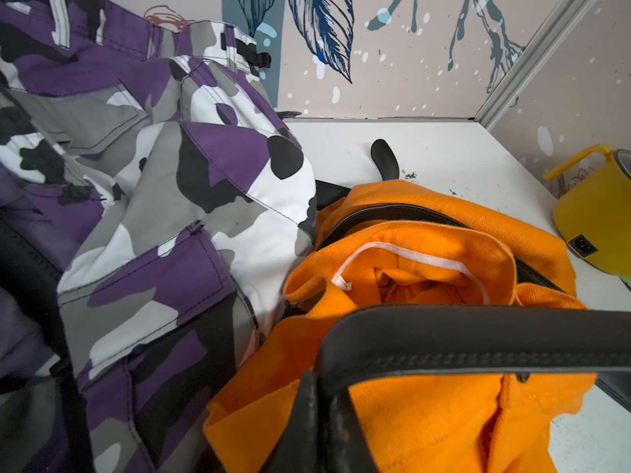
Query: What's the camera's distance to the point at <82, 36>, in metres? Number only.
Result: 0.263
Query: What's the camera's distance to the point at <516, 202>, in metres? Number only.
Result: 0.491
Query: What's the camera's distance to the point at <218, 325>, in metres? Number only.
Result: 0.173
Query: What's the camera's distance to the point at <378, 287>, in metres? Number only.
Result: 0.241
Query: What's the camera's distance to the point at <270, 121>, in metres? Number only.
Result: 0.298
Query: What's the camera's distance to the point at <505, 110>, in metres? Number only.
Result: 0.661
